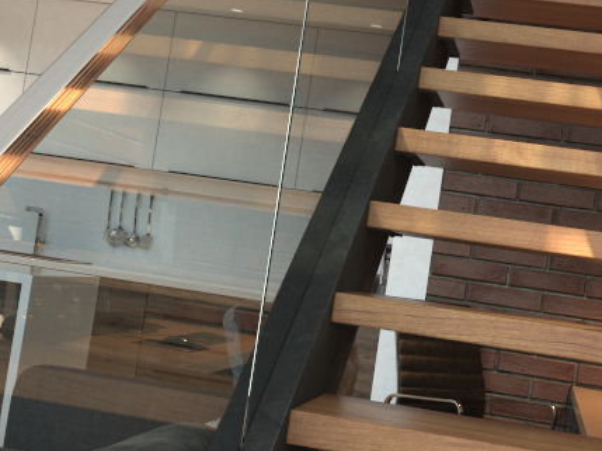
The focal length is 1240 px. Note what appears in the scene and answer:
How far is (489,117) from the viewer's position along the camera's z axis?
4871mm

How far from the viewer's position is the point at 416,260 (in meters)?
4.89

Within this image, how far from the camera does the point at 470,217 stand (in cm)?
232

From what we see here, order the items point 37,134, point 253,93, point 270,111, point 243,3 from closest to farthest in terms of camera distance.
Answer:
point 37,134, point 243,3, point 253,93, point 270,111

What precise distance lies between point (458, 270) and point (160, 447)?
11.7 ft

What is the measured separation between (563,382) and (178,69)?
3.78 m

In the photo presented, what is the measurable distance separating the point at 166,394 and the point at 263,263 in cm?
41

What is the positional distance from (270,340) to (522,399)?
3.11 metres

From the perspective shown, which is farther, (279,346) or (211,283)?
(279,346)

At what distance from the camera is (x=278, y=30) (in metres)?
1.64

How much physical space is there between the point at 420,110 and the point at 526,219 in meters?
1.96

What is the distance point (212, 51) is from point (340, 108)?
2.72ft

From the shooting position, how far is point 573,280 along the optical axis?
478 cm

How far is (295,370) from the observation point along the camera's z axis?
1.91 m

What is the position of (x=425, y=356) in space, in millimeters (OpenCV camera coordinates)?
(454, 472, 4527)

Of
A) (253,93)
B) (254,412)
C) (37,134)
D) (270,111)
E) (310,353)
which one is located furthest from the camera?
(310,353)

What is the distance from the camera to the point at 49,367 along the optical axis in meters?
1.03

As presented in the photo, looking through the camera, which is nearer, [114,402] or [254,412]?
[114,402]

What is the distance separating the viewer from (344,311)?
2103 millimetres

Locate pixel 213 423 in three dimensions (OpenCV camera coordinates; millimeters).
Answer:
(-110, 251, 1596)

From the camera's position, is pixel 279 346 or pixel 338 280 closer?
pixel 279 346

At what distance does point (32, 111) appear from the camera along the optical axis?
0.92 meters

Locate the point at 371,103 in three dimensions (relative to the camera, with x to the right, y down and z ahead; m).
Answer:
(0.14, -0.25, 2.50)
